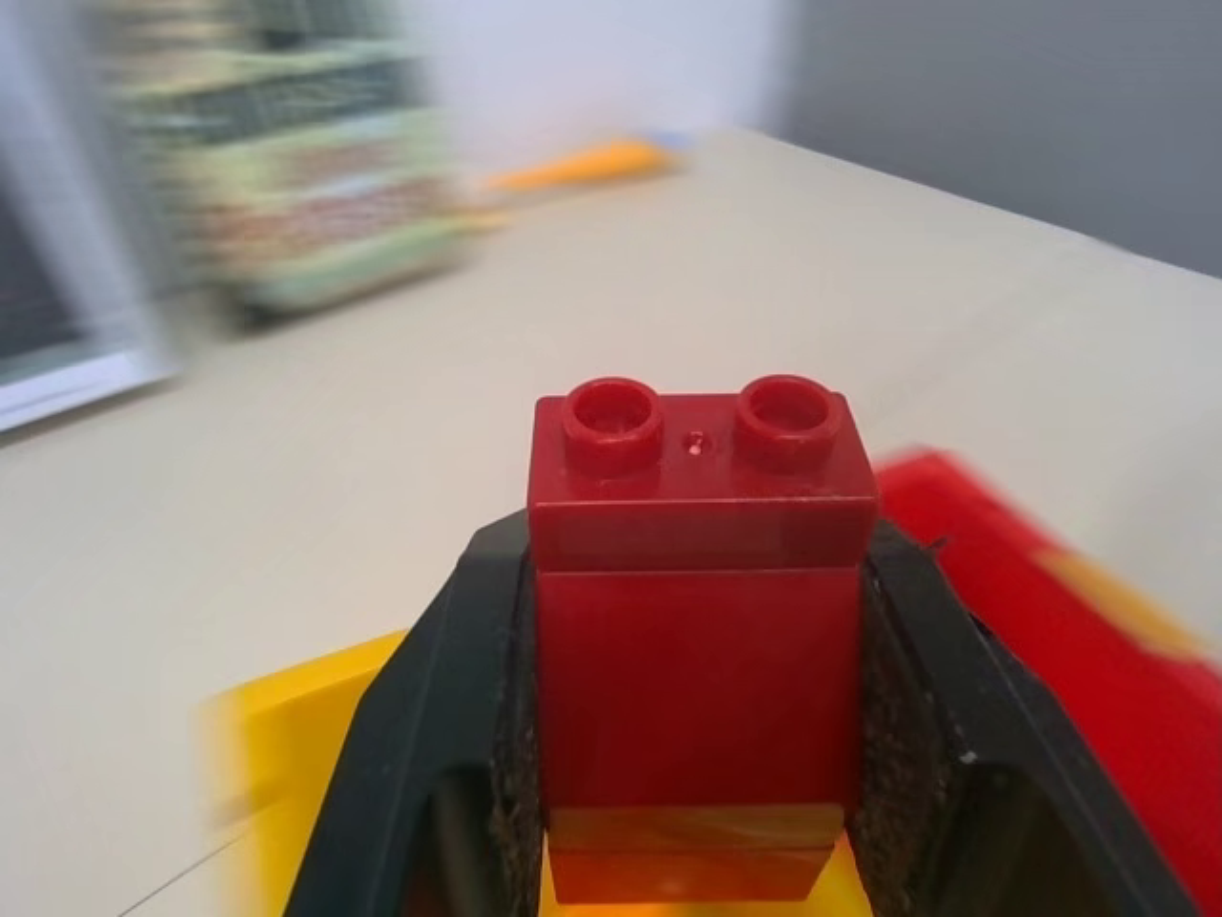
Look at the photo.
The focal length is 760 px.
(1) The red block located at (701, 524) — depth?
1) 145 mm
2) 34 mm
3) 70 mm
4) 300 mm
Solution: 3)
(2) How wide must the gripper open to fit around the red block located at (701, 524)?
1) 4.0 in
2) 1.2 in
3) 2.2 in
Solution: 2)
